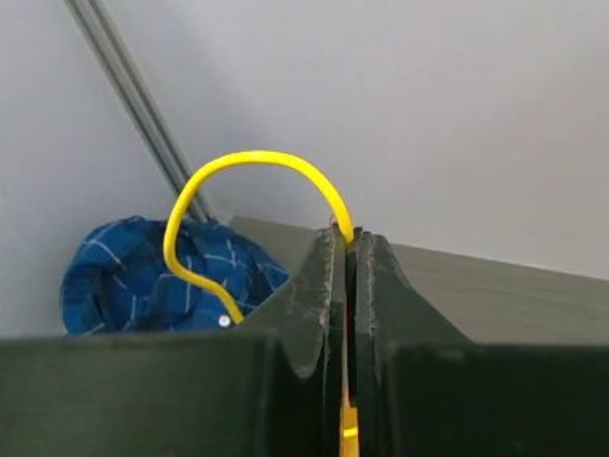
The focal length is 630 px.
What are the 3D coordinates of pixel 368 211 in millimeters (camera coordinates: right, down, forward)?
(88, -24, 848)

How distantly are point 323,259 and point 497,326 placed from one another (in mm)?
673

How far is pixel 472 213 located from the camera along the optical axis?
75.9cm

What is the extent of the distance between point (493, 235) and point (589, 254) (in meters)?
0.116

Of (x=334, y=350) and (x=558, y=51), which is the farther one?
(x=558, y=51)

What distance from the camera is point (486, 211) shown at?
74.5 cm

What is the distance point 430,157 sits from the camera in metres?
0.718

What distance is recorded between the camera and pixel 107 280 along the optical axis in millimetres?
742

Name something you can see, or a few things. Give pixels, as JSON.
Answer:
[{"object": "yellow cable", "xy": [261, 157]}]

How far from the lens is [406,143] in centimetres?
71.7

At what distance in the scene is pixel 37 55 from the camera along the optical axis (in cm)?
73.2

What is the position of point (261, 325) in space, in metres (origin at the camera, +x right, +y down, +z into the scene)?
(-0.006, 0.013, 0.091)

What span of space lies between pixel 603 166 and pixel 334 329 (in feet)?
2.021

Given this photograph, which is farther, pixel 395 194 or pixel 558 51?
pixel 395 194

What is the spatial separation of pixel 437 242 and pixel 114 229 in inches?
16.05

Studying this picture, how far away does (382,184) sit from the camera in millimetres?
794

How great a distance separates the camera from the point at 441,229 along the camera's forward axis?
809 mm
